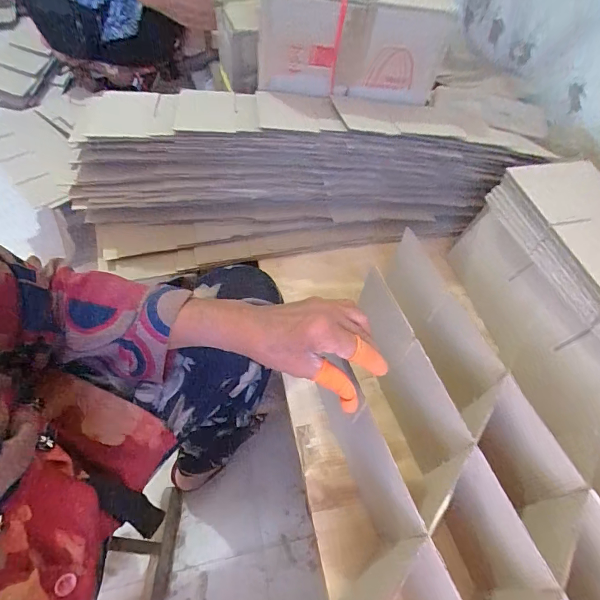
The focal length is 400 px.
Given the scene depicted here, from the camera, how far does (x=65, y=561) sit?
265 millimetres

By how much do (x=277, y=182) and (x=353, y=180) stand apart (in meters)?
0.115

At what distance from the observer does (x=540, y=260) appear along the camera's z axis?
503mm

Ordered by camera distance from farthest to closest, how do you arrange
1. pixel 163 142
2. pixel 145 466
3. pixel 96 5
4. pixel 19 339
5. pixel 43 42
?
pixel 43 42 > pixel 96 5 > pixel 163 142 > pixel 145 466 > pixel 19 339

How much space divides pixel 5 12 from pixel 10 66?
0.447 meters

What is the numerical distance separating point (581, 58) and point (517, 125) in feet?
0.662

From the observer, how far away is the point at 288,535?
2.302 feet

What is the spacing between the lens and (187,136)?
538 millimetres

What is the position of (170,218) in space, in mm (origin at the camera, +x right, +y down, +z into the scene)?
(-195, -123, 598)

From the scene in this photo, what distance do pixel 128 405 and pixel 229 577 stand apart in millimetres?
454

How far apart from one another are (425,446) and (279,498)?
15.22 inches

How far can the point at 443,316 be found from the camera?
50.7 centimetres

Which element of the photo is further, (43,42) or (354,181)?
(43,42)

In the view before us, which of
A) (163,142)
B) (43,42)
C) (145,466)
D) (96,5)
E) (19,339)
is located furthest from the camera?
(43,42)

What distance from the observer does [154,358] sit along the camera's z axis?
0.362 metres

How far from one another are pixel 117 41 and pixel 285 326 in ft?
2.967

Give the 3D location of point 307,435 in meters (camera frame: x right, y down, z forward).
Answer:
(0.009, 0.165, 0.484)

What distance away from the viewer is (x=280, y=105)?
24.95 inches

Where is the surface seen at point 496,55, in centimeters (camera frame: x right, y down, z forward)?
(52.0, -65.0, 105.8)

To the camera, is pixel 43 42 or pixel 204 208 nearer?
pixel 204 208

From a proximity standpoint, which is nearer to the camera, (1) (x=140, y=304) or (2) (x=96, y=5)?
(1) (x=140, y=304)

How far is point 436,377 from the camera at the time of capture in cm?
42.1

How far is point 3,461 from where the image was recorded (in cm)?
22.6
